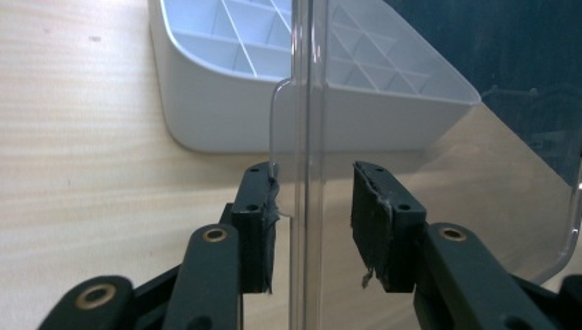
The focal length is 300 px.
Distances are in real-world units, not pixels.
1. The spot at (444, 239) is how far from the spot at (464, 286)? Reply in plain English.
My estimate is 1.4 cm.
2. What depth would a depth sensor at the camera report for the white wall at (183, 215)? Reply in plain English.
I don't see the white wall anywhere in the frame.
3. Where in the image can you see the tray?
(227, 109)
